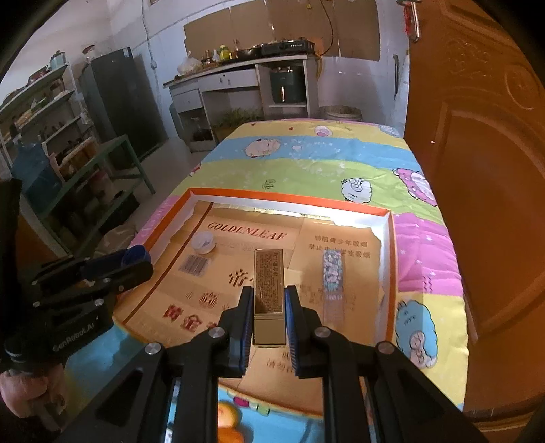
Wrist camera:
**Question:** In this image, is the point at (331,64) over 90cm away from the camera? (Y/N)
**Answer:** Y

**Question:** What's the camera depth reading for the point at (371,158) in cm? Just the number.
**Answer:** 36.8

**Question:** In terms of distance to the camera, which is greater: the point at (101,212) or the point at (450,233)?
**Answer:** point at (101,212)

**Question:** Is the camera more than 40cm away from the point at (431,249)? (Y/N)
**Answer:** N

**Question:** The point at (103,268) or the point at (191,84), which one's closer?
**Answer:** point at (103,268)

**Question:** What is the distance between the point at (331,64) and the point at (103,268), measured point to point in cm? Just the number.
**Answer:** 191.3

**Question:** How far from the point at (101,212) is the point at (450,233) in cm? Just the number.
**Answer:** 197.5

